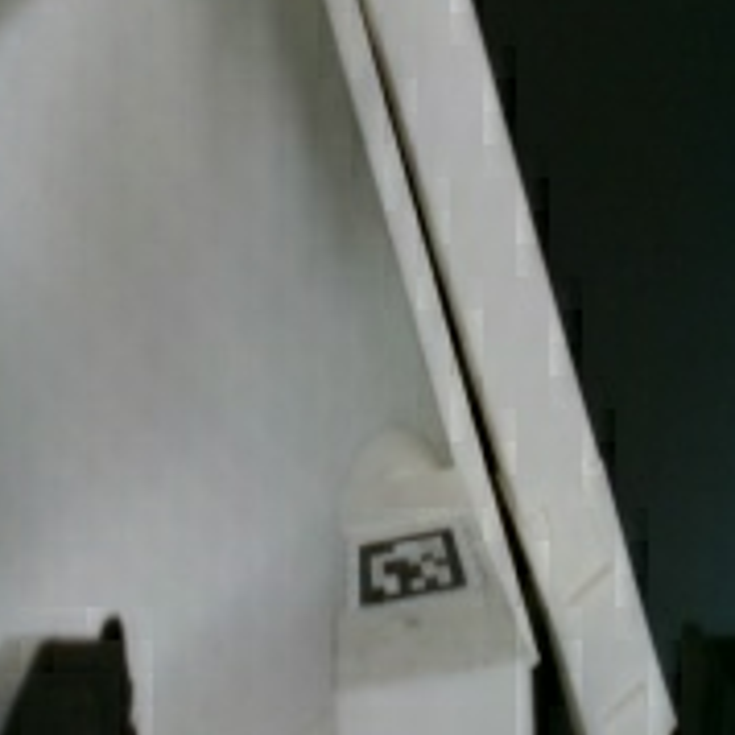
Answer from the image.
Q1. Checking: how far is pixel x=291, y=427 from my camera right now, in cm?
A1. 18

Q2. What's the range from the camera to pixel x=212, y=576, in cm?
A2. 19

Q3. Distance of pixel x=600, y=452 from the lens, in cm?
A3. 19

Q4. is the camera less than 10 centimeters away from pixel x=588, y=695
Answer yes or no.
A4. No

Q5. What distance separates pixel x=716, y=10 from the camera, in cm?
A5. 17

